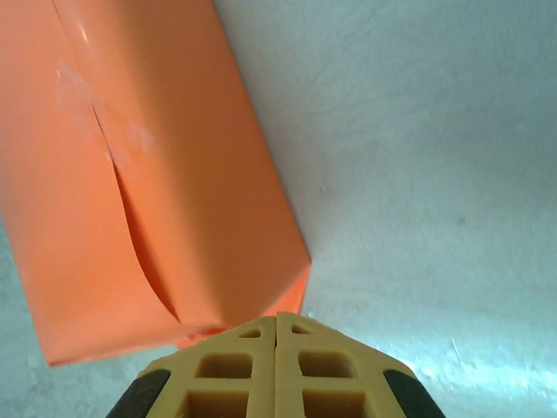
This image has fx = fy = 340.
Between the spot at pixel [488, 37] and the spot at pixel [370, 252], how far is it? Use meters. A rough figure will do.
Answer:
About 0.09 meters, straight-line.
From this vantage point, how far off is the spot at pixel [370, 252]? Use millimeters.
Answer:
Depth: 153 millimeters.
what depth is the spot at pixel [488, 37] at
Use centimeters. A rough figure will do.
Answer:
The depth is 12 centimeters.
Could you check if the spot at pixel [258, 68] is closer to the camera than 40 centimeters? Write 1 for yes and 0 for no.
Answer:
1
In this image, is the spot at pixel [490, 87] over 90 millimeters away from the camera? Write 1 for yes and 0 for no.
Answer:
1
